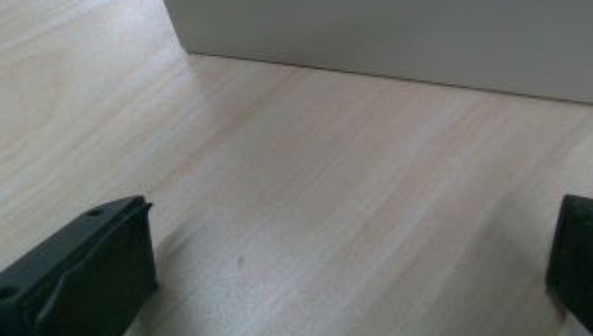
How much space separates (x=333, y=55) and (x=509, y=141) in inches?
2.26

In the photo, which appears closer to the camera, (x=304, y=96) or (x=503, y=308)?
(x=503, y=308)

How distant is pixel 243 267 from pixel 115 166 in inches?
1.86

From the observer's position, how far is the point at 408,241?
102 mm

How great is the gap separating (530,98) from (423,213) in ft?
0.176

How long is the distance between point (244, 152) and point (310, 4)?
4.4 cm

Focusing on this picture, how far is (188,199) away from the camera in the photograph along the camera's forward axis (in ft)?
0.359

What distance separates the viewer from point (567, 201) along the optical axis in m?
0.077

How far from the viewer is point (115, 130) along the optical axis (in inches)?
4.75

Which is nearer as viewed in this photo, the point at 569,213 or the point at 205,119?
the point at 569,213

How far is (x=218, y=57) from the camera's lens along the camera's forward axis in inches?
5.27

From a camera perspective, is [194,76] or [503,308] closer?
[503,308]

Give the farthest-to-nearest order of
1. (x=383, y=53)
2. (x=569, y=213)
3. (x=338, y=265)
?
(x=383, y=53)
(x=338, y=265)
(x=569, y=213)

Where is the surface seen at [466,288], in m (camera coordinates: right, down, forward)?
(0.041, 0.029, 0.096)

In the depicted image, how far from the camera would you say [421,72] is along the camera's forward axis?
0.123 m

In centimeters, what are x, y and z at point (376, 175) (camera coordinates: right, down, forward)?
(2.2, 0.2, 11.1)

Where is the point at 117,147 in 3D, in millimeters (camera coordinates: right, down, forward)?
(-51, -6, 118)

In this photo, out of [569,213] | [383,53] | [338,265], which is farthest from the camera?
[383,53]

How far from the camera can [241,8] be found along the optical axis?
116 mm

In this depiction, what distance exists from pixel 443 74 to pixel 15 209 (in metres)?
0.125

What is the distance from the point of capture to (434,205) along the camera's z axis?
106 mm

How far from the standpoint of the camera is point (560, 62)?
109 mm
